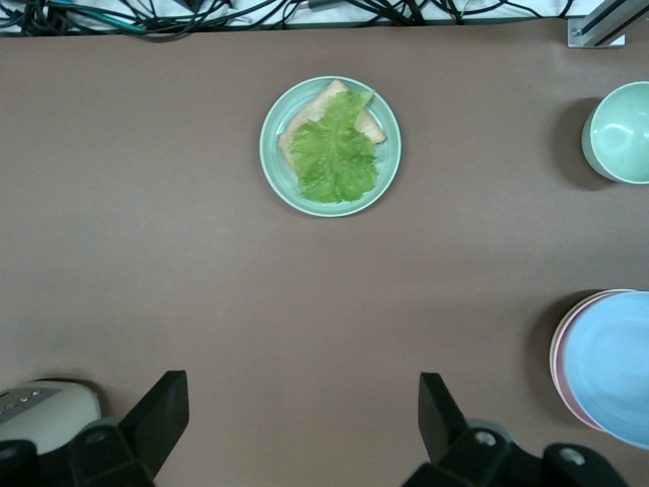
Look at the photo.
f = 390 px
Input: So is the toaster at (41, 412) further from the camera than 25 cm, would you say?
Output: Yep.
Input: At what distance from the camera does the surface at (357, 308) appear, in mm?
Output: 579 mm.
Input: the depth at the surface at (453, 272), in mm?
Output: 576 mm.
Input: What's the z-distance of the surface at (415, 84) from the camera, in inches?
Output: 23 in.
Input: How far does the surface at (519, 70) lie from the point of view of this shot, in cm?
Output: 57 cm.
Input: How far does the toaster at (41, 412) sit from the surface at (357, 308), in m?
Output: 0.43 m.
